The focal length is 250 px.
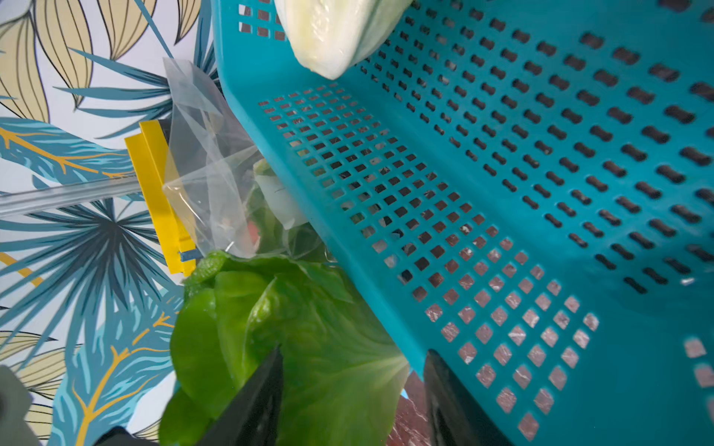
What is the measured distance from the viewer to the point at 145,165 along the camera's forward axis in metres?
0.375

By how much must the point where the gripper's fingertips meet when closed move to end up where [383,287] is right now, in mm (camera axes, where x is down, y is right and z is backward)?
(-18, 16, -34)

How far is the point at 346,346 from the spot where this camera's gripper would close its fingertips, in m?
0.029

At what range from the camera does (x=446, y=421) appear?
0.074 m

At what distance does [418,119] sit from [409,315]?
5.61 inches

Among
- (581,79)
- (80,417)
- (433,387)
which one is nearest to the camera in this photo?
(433,387)

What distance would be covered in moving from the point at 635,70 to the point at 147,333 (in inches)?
33.42

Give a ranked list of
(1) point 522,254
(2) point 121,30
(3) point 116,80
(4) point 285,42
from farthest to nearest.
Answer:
1. (3) point 116,80
2. (2) point 121,30
3. (4) point 285,42
4. (1) point 522,254

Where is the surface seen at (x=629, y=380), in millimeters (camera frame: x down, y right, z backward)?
(69, 128, -115)

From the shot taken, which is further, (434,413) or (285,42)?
(285,42)

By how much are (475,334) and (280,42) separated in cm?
24.6

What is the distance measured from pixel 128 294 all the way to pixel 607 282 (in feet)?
2.747

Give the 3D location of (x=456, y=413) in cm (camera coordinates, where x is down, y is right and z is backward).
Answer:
(4.8, 2.8, -6.6)

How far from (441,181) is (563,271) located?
0.087 meters

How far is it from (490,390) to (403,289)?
5.3cm

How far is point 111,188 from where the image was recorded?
63.5 cm

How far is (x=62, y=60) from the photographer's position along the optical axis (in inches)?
14.22

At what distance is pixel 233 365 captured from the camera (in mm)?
108

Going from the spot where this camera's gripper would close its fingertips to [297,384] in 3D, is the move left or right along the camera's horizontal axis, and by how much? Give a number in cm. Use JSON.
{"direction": "left", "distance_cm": 2.3}

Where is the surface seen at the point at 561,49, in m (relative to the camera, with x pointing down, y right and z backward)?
(-0.081, 0.108, -0.127)

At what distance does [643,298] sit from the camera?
0.424 ft

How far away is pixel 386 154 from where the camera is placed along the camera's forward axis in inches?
7.66

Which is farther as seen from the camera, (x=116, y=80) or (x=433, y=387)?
(x=116, y=80)

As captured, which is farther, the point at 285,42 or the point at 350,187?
the point at 285,42

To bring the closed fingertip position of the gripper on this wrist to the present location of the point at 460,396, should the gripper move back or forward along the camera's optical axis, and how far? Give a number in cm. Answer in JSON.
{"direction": "back", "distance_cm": 2.5}

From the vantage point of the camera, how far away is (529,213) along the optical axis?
0.517ft

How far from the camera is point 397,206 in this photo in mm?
162
